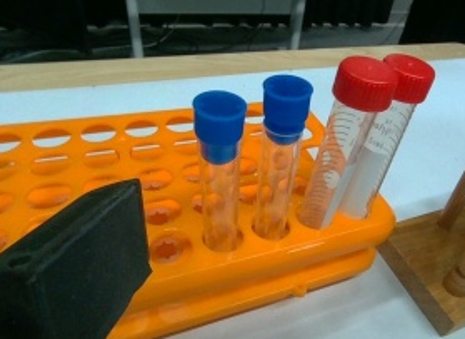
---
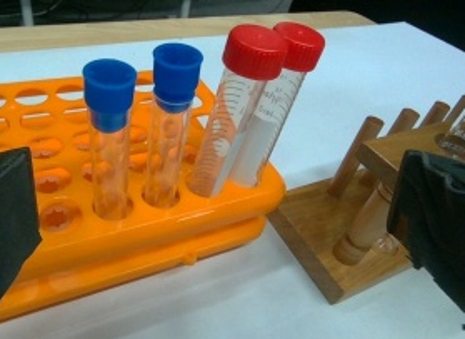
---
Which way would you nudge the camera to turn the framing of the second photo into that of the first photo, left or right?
Left
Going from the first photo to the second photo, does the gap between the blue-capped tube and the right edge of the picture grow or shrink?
Grow
